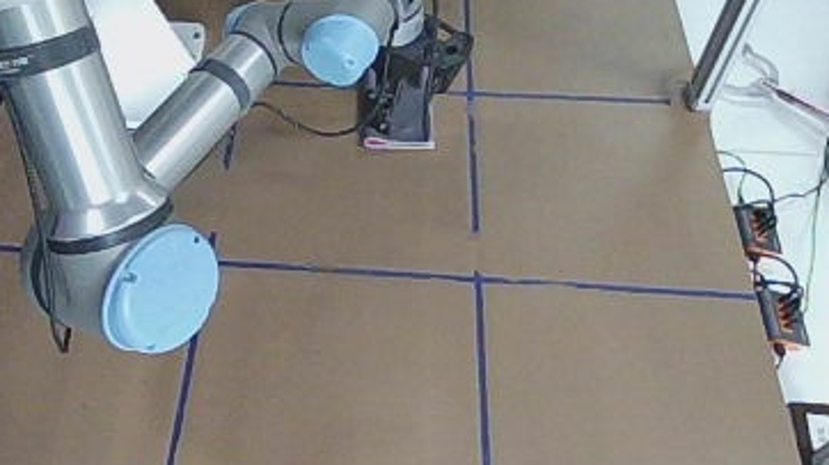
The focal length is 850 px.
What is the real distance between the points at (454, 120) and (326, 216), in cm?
30.5
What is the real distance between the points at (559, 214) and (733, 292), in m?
0.271
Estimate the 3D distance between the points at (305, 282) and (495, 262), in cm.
28.4
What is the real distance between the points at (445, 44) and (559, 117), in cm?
44.5
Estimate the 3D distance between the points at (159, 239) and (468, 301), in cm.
61.6
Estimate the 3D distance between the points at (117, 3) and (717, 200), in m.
0.982
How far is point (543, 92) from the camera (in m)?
1.464
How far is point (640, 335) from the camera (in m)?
1.185
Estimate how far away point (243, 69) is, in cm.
96.9
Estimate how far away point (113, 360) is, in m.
1.157
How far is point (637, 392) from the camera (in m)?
1.127
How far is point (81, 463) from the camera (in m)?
1.068
